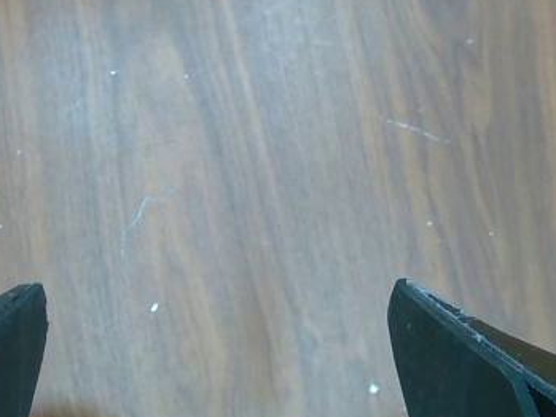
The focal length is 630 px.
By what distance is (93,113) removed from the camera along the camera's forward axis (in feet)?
1.281

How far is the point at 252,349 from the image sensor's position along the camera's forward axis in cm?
37.7

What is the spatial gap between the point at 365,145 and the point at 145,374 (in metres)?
0.195

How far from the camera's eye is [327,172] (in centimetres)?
39.2

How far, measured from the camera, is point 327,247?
386mm

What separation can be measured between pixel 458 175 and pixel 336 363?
13.6 centimetres

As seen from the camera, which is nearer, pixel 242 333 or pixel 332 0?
pixel 242 333

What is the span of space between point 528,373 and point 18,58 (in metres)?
0.383

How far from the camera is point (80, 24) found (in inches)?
15.64

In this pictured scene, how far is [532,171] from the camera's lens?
39.8 centimetres

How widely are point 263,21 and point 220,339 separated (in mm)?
202

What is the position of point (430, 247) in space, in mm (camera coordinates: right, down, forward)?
(92, 24, 389)

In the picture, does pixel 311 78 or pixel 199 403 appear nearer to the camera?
pixel 199 403

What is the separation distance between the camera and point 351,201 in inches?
15.37

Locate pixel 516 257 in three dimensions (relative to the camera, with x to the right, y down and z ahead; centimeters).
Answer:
(14.3, 3.0, 39.1)

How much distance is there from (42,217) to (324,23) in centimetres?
21.6

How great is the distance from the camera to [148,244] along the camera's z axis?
1.253 feet

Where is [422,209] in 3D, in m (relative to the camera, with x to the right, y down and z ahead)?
(0.087, 0.001, 0.392)

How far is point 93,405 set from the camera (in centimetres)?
36.9
